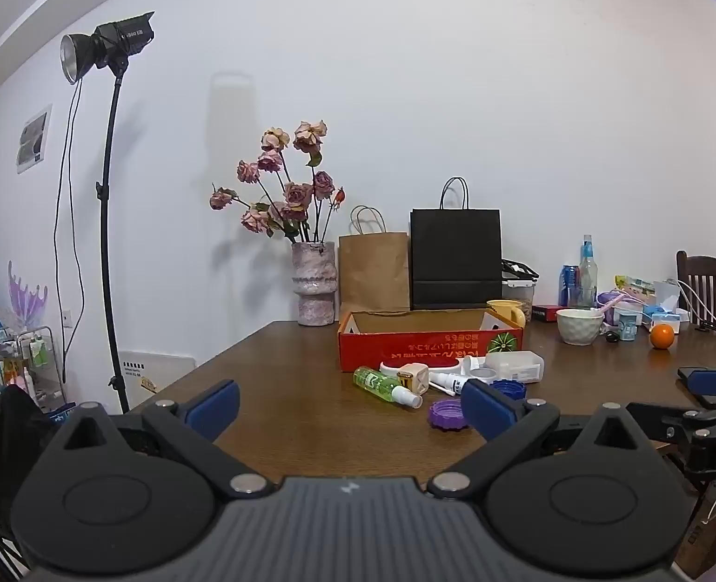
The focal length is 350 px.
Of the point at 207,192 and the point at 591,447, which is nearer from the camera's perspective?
the point at 591,447

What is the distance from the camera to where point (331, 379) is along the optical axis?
1.839ft

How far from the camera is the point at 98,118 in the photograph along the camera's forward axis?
112.4cm

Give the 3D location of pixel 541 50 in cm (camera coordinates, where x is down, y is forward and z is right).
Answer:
(-87.3, 90.6, 67.1)

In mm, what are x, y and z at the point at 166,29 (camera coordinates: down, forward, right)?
(-1187, 1048, -855)

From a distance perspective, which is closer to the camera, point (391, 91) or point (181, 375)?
point (391, 91)

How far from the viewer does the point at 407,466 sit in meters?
0.310

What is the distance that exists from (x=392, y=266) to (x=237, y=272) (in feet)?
1.721

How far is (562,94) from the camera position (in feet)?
3.017

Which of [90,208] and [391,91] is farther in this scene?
[90,208]

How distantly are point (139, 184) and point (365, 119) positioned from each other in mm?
901

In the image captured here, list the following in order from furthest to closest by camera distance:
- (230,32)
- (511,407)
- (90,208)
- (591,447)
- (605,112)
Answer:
1. (90,208)
2. (230,32)
3. (605,112)
4. (511,407)
5. (591,447)

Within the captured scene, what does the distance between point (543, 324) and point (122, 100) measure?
1.849 metres

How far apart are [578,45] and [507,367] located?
128.8cm

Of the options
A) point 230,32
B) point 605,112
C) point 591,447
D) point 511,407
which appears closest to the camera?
point 591,447

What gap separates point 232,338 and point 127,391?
0.640 metres

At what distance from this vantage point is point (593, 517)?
0.132 ft

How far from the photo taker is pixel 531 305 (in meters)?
1.025

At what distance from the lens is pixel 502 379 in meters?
0.470

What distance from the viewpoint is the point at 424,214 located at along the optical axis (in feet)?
3.068

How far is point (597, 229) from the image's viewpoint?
963mm

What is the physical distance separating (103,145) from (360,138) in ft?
3.764

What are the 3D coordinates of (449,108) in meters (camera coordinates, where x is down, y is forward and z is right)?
(-0.588, 0.983, 0.297)
